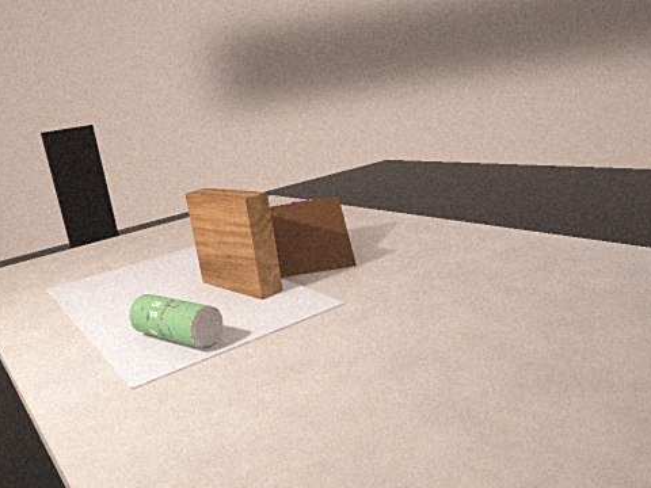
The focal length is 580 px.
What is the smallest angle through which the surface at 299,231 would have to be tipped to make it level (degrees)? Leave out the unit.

32

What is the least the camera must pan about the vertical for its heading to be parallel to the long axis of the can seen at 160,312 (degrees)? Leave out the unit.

52

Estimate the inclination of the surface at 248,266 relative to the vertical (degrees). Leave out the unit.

0

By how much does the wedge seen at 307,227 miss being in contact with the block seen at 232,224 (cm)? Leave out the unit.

3.1

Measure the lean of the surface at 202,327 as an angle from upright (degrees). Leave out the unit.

1

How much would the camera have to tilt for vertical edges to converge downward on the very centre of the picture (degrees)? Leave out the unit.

74

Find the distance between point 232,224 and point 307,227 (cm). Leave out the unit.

19.3

